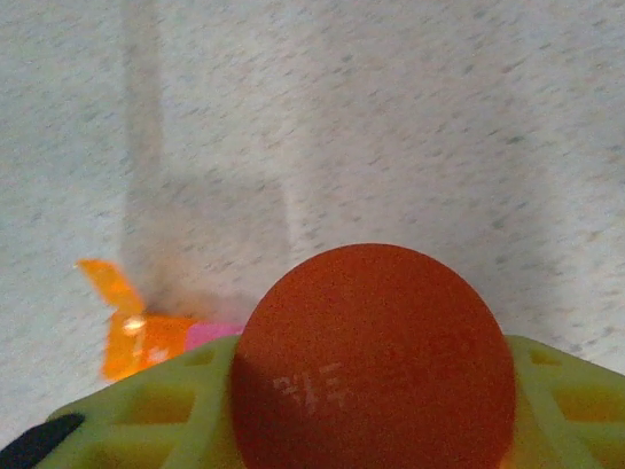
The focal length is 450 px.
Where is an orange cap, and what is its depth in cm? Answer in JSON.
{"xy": [373, 360], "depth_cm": 7.6}
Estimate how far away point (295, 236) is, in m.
0.257
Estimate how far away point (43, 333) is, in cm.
30.4
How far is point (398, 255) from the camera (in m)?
0.086
